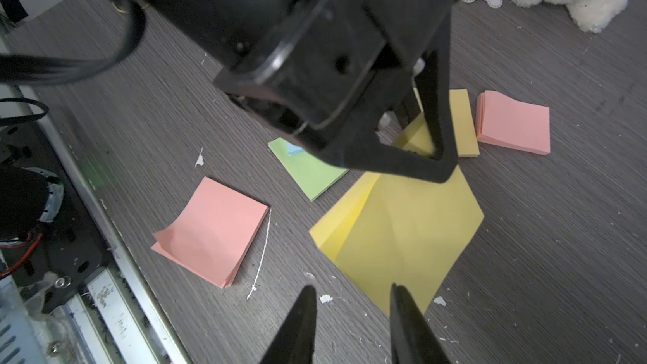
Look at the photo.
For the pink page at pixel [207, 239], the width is 77 millimetres.
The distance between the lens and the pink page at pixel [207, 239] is 250 millimetres.
